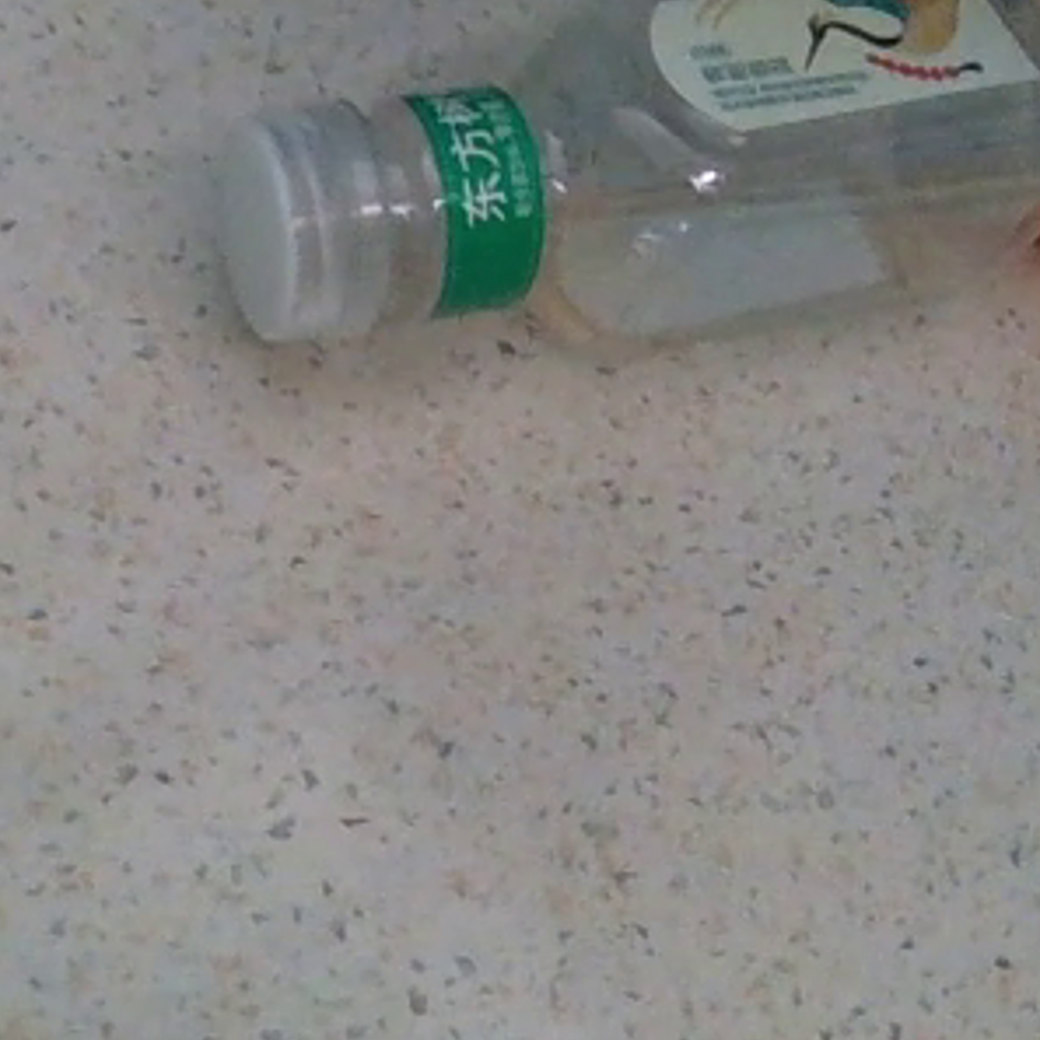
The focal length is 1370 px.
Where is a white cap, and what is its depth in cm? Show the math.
Position in the image: (309, 236)
Edge pixels: (286, 114), (325, 338)
Apparent size = sqrt((325 - 286)^2 + (338 - 114)^2) = 227 px
Actual size: about 3.7 cm
Distance = focal length * actual size / apparent size = 1370 * 3.7 / 227 = 22.3 cm
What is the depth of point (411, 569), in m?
0.247
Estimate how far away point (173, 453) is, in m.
0.249
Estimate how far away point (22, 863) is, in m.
0.211
